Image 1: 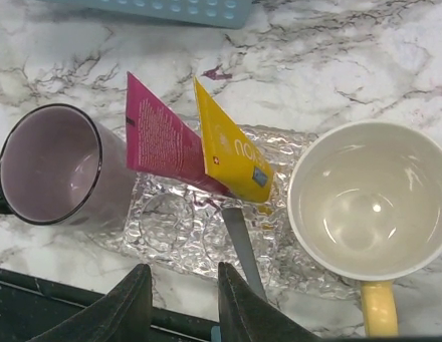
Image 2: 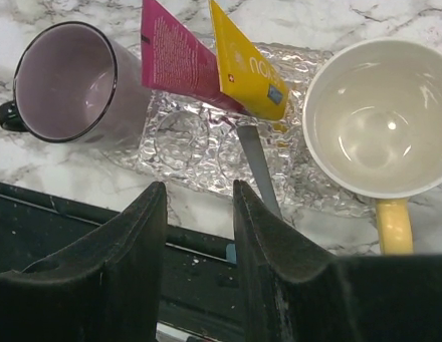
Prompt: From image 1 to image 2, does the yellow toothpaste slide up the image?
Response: Yes

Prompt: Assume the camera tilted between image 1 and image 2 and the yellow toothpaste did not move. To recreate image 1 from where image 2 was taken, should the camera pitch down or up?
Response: Up

